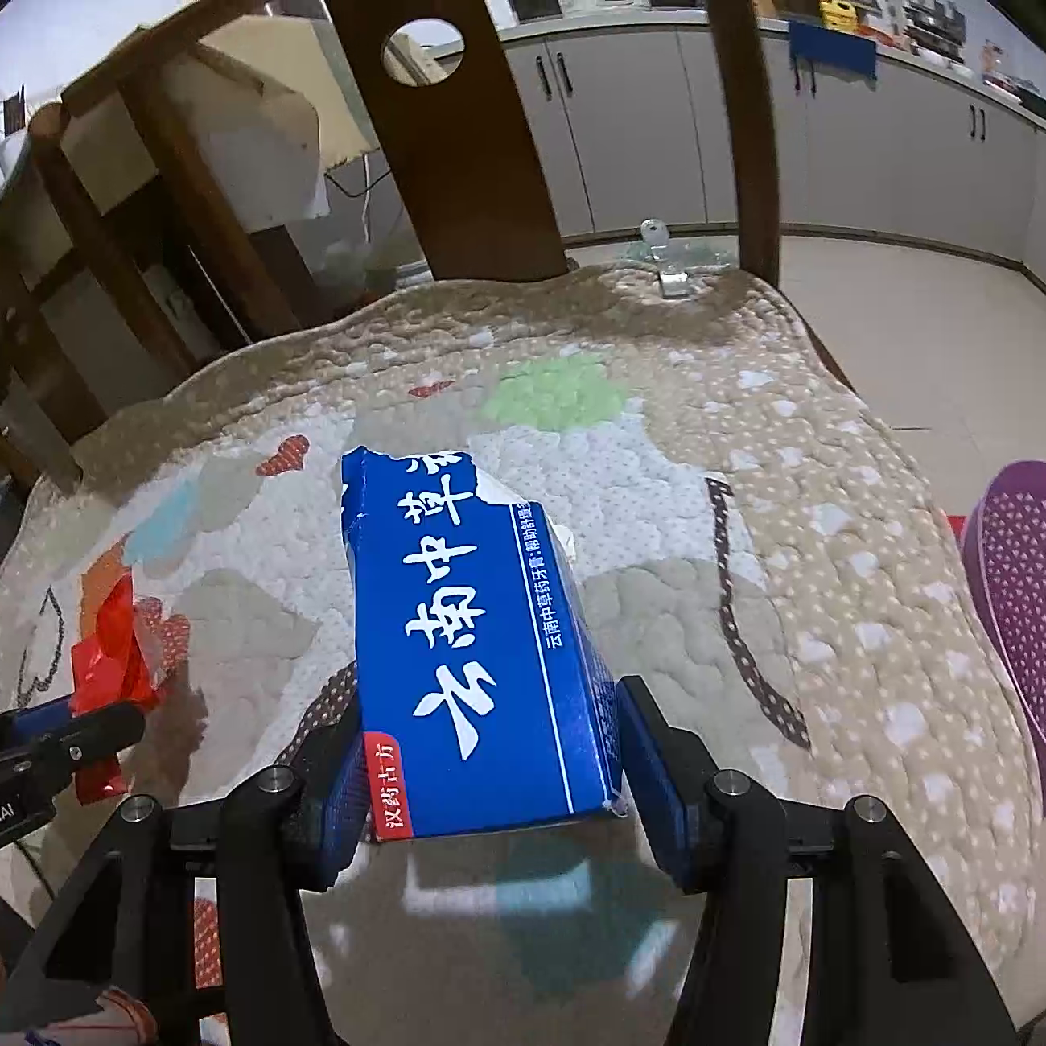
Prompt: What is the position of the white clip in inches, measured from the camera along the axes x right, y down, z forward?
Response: (5.2, -11.0, 13.5)

